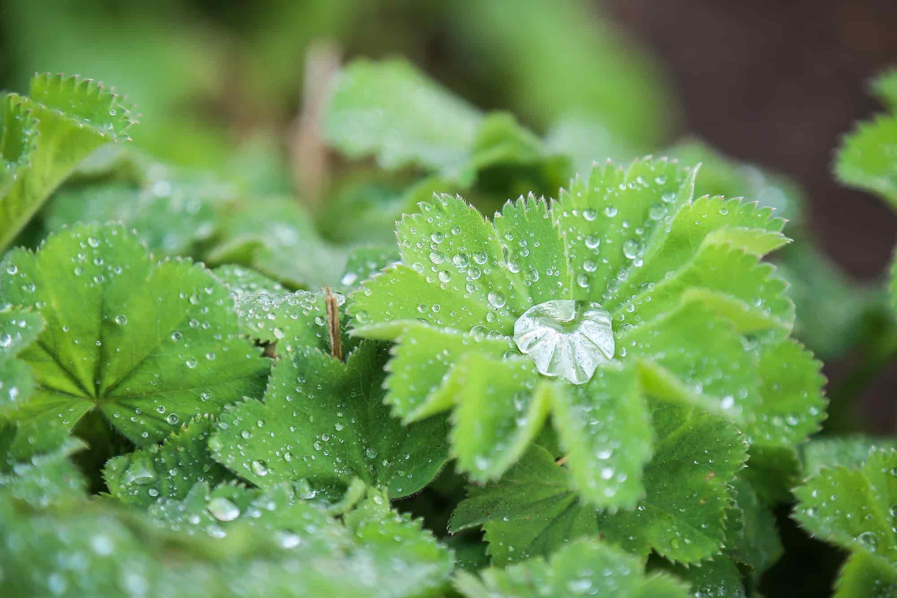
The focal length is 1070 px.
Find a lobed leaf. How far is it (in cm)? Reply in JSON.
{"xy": [641, 530], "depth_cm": 12.7}
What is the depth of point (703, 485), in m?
0.13
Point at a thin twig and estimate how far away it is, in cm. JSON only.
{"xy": [333, 324], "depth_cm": 13.3}
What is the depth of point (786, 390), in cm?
14.0
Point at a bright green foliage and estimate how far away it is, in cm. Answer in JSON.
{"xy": [646, 296], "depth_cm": 13.0}
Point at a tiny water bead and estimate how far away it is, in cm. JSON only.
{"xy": [566, 338], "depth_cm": 12.9}
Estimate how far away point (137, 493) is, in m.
0.12
